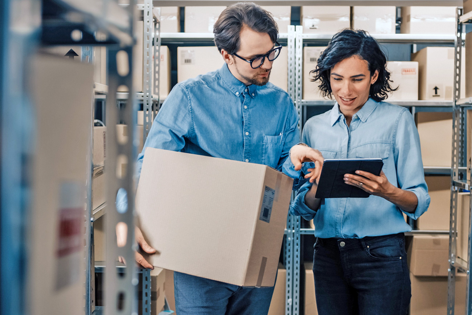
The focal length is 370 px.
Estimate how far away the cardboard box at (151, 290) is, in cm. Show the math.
Edge pixels: (155, 267), (155, 314)
Physical size ≈ 26.9 cm
Apparent size = 314 − 267 = 47 px
Distance from the camera = focal length × physical size / apparent size = 370 × 26.9 / 47 = 211.8 cm
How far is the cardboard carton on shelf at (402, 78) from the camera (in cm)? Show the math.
Edge pixels: (402, 61), (402, 100)
Physical size ≈ 23.2 cm
Apparent size = 100 − 61 = 39 px
Distance from the camera = focal length × physical size / apparent size = 370 × 23.2 / 39 = 220.1 cm
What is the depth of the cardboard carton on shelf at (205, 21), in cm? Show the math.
Edge pixels: (184, 7), (226, 7)
Physical size ≈ 24.8 cm
Apparent size = 226 − 184 = 42 px
Distance from the camera = focal length × physical size / apparent size = 370 × 24.8 / 42 = 218.5 cm
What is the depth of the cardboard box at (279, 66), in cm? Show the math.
Edge pixels: (284, 46), (284, 90)
Physical size ≈ 26.0 cm
Apparent size = 90 − 46 = 44 px
Distance from the camera = focal length × physical size / apparent size = 370 × 26.0 / 44 = 218.6 cm
